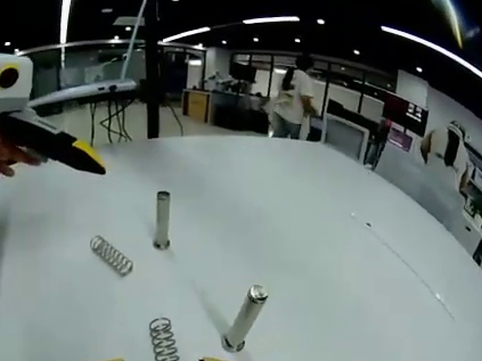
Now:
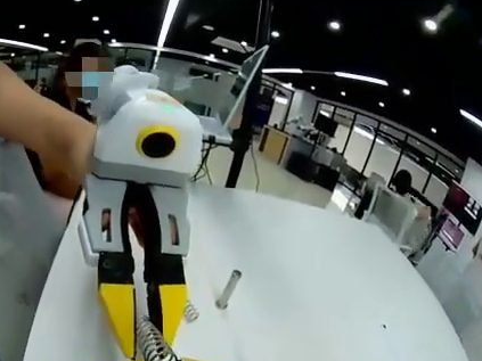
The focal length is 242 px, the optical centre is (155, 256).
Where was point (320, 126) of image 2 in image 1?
[239, 76]
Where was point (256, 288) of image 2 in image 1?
[198, 218]
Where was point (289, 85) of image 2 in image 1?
[200, 46]
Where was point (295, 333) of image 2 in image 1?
[268, 251]
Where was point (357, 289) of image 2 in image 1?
[322, 196]
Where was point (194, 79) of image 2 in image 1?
[104, 65]
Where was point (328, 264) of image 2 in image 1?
[280, 179]
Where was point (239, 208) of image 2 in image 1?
[164, 152]
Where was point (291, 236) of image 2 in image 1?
[229, 163]
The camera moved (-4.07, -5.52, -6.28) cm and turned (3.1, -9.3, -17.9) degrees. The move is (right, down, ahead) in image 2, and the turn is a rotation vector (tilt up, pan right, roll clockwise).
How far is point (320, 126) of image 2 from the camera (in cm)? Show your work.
In image 1: (239, 76)
Lens distortion: too large to triangulate
Estimated depth ~ 336.8 cm
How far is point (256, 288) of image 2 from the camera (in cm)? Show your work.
In image 1: (198, 218)
Lens distortion: too large to triangulate
Estimated depth ~ 34.0 cm
